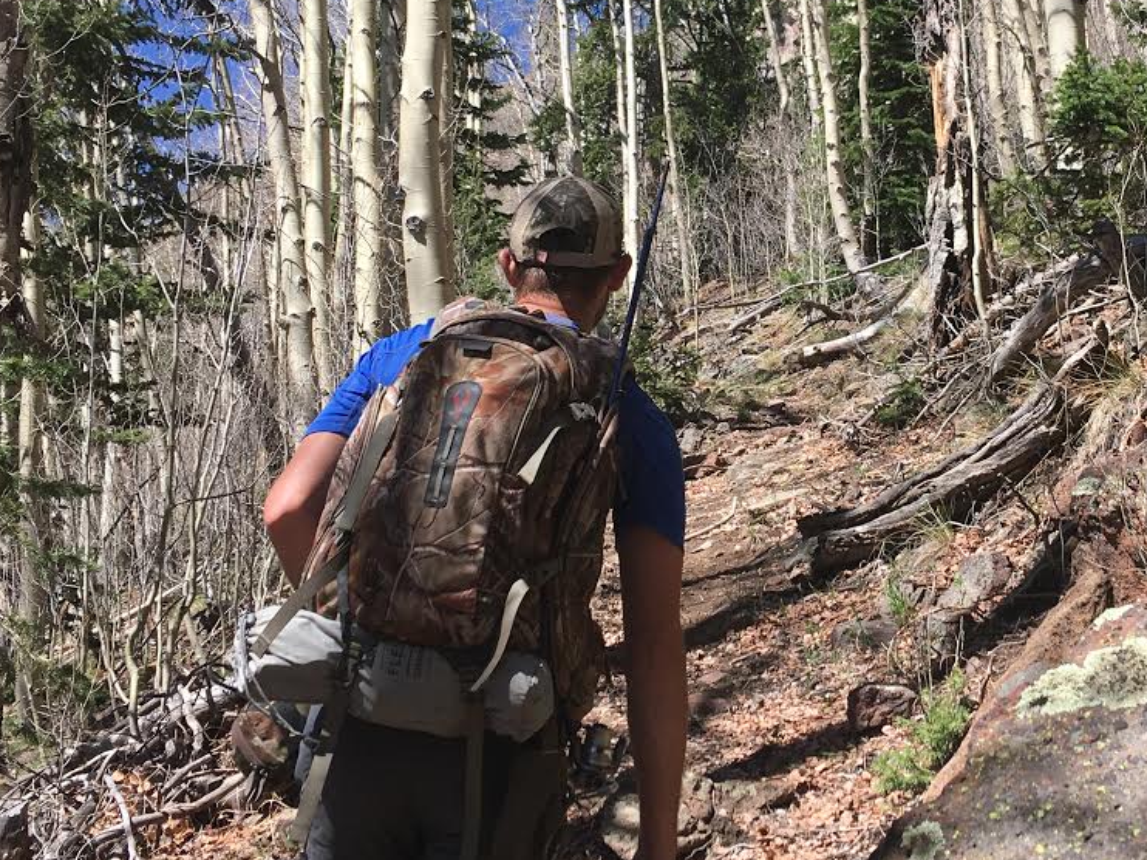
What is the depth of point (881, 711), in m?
5.078
